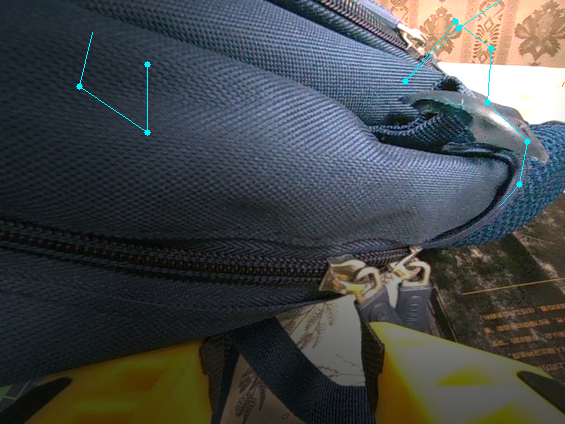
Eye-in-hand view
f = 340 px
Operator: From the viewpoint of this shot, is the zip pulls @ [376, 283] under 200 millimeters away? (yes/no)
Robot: yes
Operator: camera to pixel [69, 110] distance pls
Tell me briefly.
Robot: It's 49 millimeters away.
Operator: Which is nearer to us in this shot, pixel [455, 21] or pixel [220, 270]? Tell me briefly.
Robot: Should be pixel [220, 270].
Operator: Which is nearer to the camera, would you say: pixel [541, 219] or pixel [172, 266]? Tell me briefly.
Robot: The nearer one is pixel [172, 266].
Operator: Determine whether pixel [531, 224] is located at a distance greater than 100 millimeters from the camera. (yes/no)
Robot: yes
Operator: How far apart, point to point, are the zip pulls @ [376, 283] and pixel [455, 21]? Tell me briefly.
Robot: 594 millimeters
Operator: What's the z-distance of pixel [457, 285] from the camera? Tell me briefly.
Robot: It's roughly 199 millimeters from the lens.
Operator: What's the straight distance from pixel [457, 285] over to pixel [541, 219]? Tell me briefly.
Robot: They're about 82 millimeters apart.
